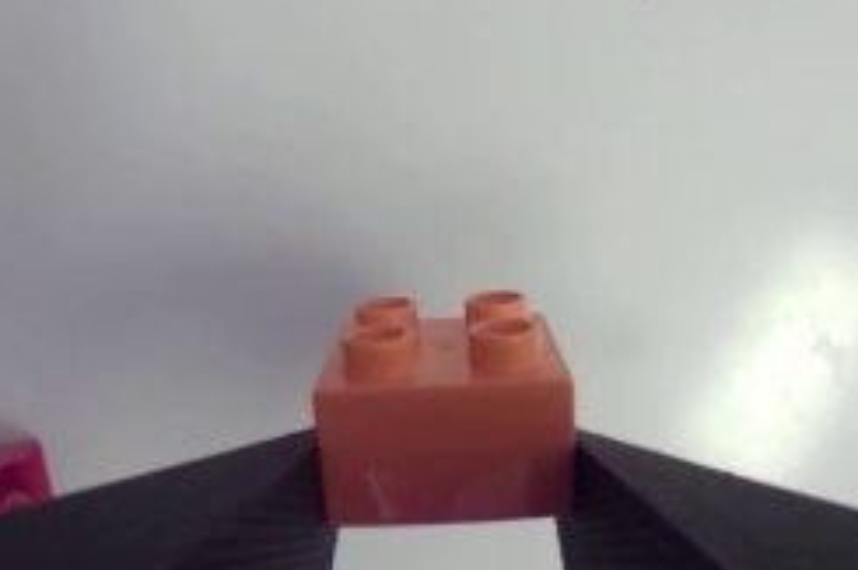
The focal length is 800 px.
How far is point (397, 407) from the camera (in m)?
0.09
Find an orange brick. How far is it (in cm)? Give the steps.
Location: (446, 393)
Edges: (317, 415), (572, 401)
Apparent span = sqrt((572 - 317)^2 + (415 - 401)^2) = 255 px
Physical span: about 3.1 cm
Depth = focal length * physical span / apparent span = 800 * 3.1 / 255 = 9.7 cm
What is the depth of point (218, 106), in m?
0.18
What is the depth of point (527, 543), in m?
0.18
